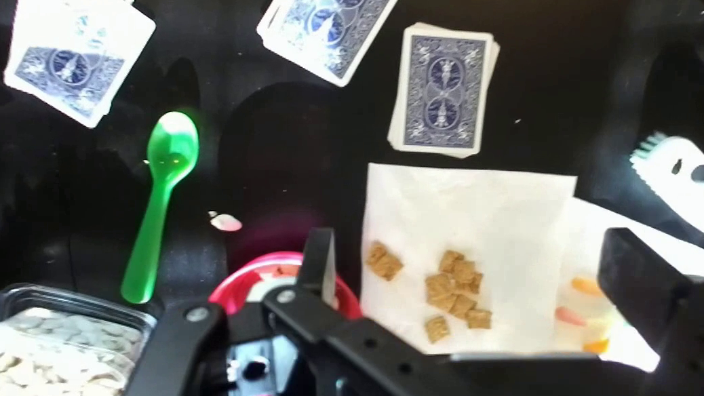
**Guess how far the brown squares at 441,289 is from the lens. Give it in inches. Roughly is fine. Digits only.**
16

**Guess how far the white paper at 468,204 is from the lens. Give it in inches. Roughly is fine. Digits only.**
15

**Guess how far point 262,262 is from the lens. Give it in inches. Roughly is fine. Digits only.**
14

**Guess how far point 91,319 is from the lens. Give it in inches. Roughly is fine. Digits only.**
16

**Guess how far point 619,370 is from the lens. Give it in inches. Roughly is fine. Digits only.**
4

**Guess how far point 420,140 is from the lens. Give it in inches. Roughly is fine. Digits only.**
15

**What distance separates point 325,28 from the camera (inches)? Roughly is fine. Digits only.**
14

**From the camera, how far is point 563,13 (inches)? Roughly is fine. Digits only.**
14

